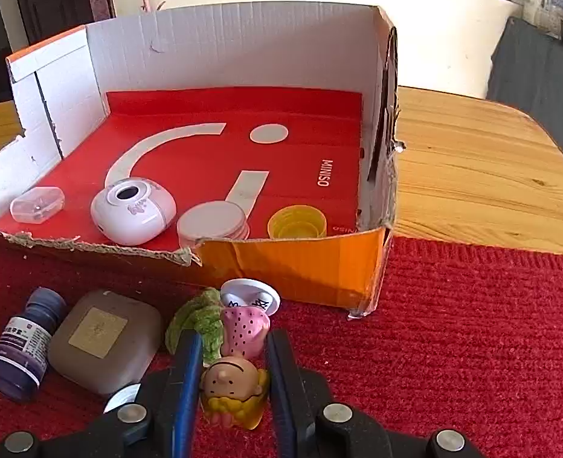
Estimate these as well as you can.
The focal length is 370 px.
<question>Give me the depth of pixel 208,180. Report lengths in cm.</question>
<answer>The depth is 24.9cm.</answer>
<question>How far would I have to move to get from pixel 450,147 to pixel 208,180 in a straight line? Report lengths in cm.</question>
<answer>20.6cm</answer>
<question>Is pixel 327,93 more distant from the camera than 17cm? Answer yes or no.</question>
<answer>yes</answer>
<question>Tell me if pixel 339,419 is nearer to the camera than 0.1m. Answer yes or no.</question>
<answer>yes</answer>
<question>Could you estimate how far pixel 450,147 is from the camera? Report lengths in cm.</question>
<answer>Roughly 29.7cm.</answer>
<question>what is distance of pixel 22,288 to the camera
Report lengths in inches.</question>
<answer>Somewhere near 7.0in.</answer>
